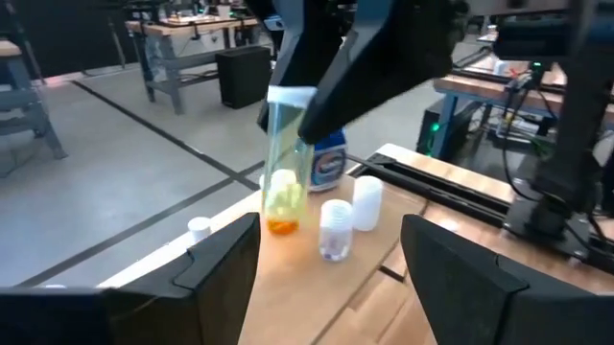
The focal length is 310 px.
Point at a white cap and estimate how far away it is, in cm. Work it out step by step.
Pixel: (367, 185)
Endpoints: (363, 230), (370, 176)
Span in the image = sqrt((370 - 363)^2 + (230 - 176)^2) = 54 px
Actual span ≈ 6.5 cm
Depth = focal length * actual span / span in the image = 310 * 6.5 / 54 = 37.3 cm
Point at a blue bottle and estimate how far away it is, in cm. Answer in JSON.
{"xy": [327, 169], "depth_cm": 42.0}
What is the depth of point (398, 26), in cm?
13.3
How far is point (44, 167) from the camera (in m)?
2.31
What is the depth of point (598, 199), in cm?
49.7
